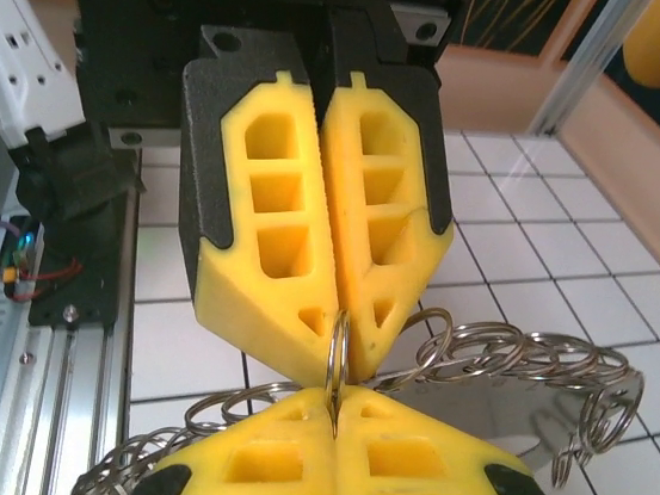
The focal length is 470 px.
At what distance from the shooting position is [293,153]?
99 millimetres

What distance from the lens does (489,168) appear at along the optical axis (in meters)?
0.737

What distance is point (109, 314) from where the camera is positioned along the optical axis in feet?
1.397

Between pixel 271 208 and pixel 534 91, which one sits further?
pixel 534 91

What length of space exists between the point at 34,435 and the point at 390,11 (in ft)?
1.308

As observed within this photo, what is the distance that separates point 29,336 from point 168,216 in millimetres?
185

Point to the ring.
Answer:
(338, 341)

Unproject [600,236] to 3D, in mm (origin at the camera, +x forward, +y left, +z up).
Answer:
(688, -395, 16)

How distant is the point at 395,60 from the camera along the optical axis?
108mm

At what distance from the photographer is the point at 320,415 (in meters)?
0.079

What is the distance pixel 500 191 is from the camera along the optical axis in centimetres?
70.5

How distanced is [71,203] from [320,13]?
0.332 m

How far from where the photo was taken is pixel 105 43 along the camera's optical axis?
10.3 centimetres

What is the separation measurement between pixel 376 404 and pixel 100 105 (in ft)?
0.329

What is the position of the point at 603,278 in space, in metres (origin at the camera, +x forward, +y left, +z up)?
(0.628, -0.364, -0.041)

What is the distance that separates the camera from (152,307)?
1.477ft

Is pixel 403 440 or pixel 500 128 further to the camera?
pixel 500 128

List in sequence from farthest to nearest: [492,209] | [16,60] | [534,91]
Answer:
[534,91], [492,209], [16,60]
